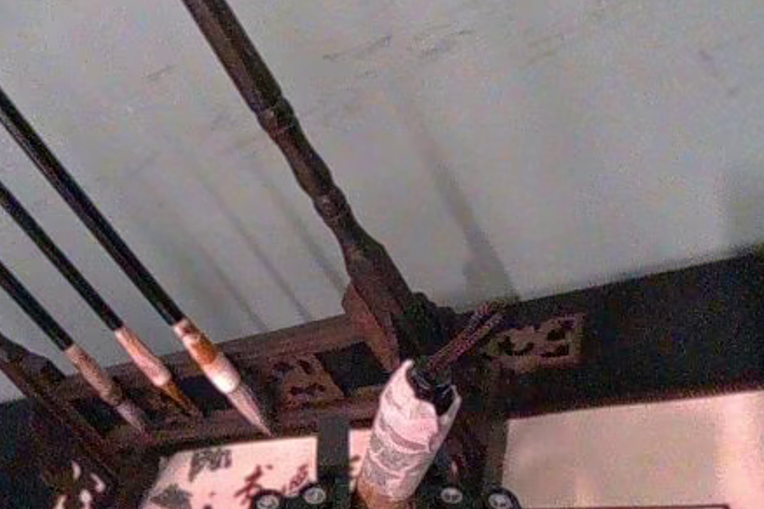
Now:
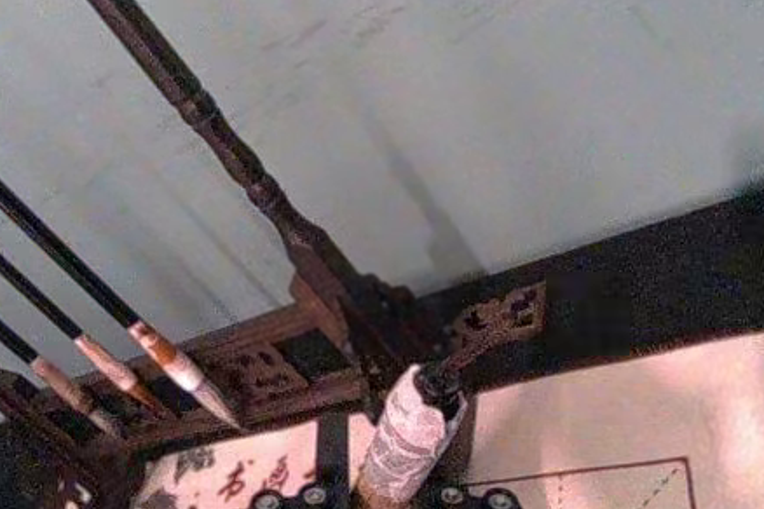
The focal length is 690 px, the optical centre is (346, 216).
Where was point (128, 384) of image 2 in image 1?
[162, 379]
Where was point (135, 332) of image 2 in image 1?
[178, 329]
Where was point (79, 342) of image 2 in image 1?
[118, 334]
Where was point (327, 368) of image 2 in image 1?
[365, 382]
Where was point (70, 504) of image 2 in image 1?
[84, 493]
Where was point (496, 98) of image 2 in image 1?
[553, 128]
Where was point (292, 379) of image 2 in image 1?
[328, 389]
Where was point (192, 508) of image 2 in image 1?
[207, 507]
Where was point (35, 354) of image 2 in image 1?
[71, 342]
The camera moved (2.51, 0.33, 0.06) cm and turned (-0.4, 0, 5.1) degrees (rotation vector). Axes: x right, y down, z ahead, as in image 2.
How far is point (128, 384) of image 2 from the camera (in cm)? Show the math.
Same point in image 1: (162, 379)
Lens distortion: small
With the camera's turn undone = (162, 379) rotated by (0.4, 0, -5.1) degrees = (177, 390)
Parallax in x = 177 - 128 = 49 px
Pixels from centre = 177 - 346 = -169 px
Depth = (focal length * move right - pixels from centre * move ahead) / parallax = (690 * 2.51 - (-169) * 0.06) / 49 = (1731.9 - (-10.14)) / 49 = 1742.04 / 49 = 35.6 cm
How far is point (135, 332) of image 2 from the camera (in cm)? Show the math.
Same point in image 1: (178, 329)
Lens distortion: small
With the camera's turn undone = (178, 329) rotated by (0.4, 0, -5.1) degrees = (189, 339)
Parallax in x = 189 - 135 = 54 px
Pixels from centre = 189 - 346 = -157 px
Depth = (focal length * move right - pixels from centre * move ahead) / parallax = (690 * 2.51 - (-157) * 0.06) / 54 = (1731.9 - (-9.42)) / 54 = 1741.32 / 54 = 32.2 cm
